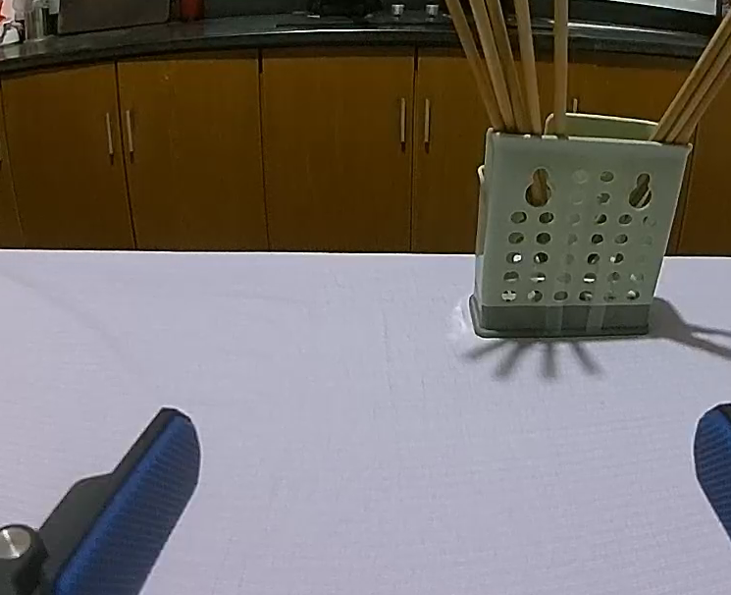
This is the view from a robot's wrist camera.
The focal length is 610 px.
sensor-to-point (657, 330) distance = 41.4 centimeters
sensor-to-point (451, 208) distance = 157.1 centimeters
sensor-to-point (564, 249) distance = 38.1 centimeters
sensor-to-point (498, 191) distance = 36.4 centimeters
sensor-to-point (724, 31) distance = 27.4 centimeters
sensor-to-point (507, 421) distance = 33.6 centimeters
